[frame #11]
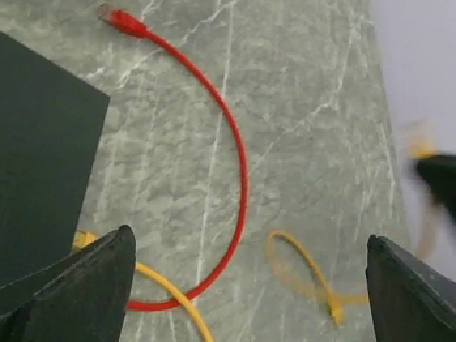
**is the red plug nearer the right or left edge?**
left

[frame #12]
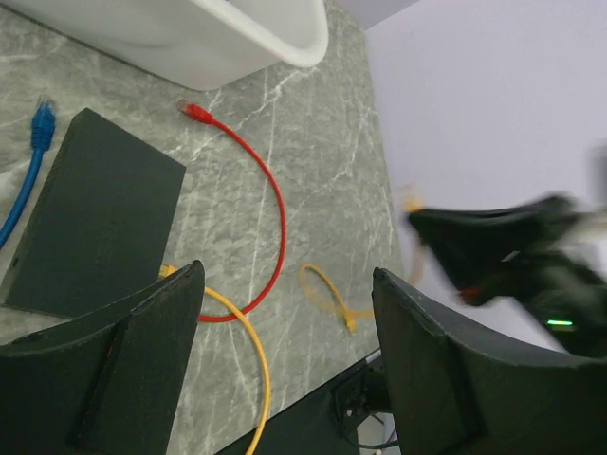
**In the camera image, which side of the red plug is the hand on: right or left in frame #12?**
right

